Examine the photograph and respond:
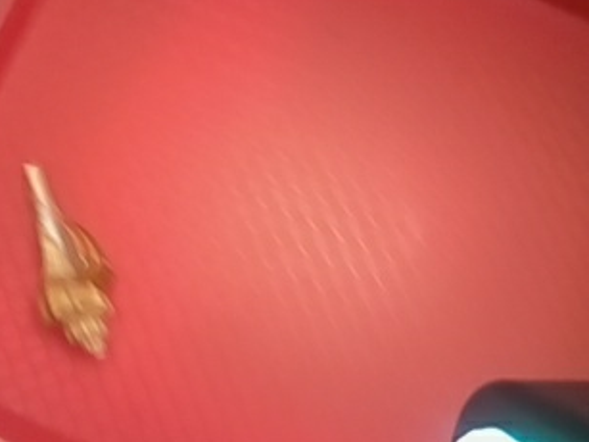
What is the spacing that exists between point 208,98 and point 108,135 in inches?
1.86

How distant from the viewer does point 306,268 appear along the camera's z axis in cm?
27.6

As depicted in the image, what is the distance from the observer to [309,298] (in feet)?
0.899

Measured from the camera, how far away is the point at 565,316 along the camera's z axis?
292mm

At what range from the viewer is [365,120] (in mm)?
290

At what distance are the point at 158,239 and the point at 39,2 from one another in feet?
0.399

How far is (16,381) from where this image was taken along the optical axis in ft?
0.815

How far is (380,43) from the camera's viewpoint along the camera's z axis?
0.297 metres

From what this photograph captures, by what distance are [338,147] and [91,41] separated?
0.121 metres

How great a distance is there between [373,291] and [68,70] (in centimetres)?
16.5

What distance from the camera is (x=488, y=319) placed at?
0.286 meters

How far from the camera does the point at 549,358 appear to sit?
0.288 metres

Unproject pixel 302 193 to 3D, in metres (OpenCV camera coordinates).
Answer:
(0.004, -0.012, 0.280)

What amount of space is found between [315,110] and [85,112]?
102mm

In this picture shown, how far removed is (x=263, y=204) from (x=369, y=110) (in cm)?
6.5

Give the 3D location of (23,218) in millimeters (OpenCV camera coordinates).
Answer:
(-115, -1, 258)

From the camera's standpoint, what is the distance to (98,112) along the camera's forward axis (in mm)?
270

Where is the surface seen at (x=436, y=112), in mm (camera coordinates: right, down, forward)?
(64, -49, 297)
